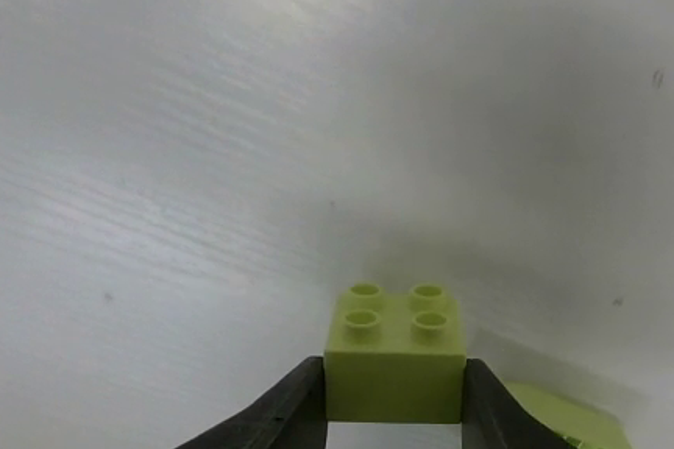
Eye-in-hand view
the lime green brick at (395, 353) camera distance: 13.5 cm
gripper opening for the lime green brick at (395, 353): 3.1 cm
